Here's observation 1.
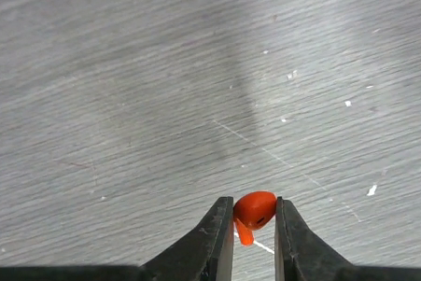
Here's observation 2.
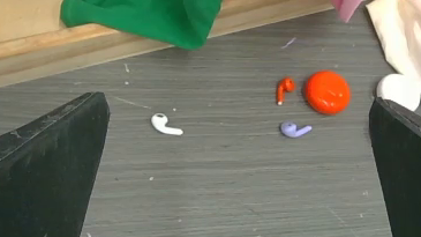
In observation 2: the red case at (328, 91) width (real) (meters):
0.05
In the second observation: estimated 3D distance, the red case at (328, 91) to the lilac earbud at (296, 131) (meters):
0.06
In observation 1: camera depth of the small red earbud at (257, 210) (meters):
0.14
